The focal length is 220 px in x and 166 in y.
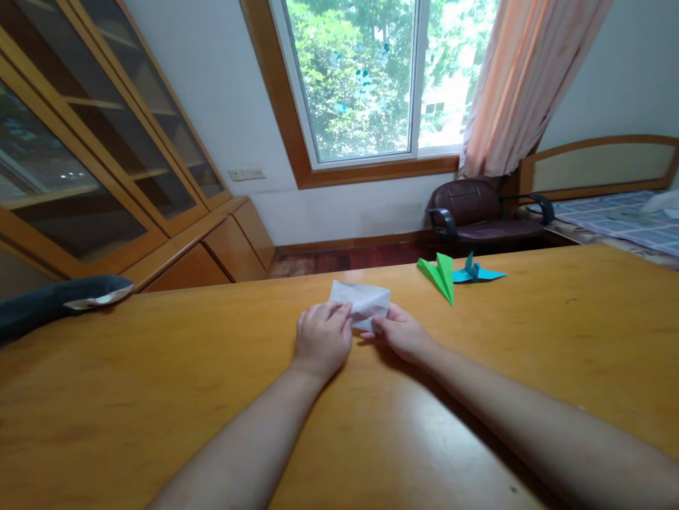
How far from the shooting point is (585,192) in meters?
1.575

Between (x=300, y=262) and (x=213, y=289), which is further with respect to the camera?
(x=300, y=262)

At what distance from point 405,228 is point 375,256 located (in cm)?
44.7

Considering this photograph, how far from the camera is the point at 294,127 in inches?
53.88

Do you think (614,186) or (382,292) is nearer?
(382,292)

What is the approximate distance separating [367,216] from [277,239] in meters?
0.851

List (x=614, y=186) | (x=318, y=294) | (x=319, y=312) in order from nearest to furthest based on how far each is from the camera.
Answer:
(x=319, y=312) → (x=318, y=294) → (x=614, y=186)

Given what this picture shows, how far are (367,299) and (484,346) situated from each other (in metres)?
0.228

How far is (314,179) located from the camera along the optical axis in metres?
1.598

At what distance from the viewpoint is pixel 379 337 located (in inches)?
14.95

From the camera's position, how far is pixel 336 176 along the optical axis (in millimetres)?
1586

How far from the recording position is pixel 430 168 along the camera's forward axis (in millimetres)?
1643

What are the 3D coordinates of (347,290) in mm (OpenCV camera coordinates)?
(14, 82, 382)

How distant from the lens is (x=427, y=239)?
1829 millimetres

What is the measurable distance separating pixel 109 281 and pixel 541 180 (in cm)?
242.1

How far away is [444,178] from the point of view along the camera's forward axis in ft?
5.478

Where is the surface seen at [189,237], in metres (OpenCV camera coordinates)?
(-0.698, -0.108, 1.042)

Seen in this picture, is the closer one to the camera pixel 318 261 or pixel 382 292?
pixel 382 292

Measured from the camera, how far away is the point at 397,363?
13.91 inches

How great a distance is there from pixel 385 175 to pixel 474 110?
68.0 cm

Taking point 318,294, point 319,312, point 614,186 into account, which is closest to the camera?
point 319,312

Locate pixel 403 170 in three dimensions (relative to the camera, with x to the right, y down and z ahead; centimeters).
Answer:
(47.1, -82.8, 161.9)

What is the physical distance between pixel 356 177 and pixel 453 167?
735 mm
